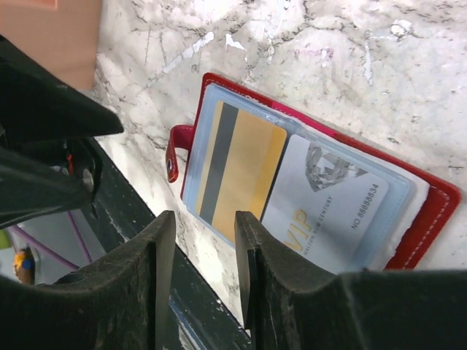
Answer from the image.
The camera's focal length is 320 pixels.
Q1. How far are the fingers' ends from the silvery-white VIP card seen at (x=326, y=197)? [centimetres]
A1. 6.0 centimetres

